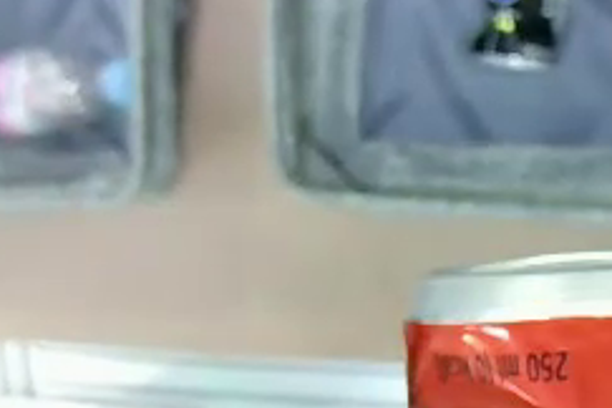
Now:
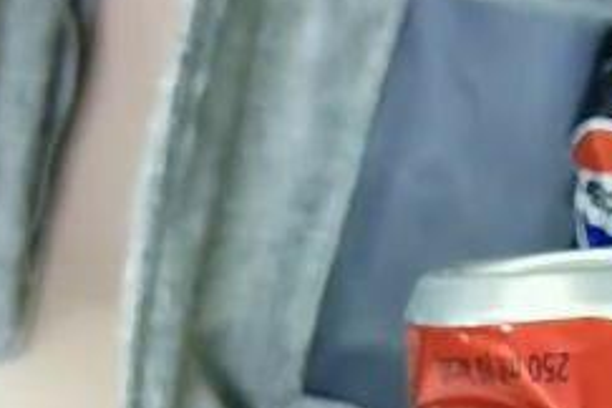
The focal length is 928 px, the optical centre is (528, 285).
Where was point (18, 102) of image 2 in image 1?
[162, 14]
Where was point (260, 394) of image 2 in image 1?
[338, 147]
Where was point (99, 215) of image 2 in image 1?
[214, 79]
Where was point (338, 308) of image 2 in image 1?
[371, 83]
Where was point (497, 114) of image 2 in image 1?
out of view
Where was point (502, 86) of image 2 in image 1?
out of view
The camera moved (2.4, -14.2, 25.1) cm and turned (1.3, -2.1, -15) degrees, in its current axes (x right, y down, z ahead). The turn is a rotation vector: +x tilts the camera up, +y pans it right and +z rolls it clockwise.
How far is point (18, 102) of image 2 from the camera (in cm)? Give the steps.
In image 1: (162, 14)
Lens distortion: too large to triangulate
Estimated depth ≈ 29.7 cm
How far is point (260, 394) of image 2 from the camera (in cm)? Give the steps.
In image 1: (338, 147)
Lens distortion: too large to triangulate
Estimated depth ≈ 33.3 cm
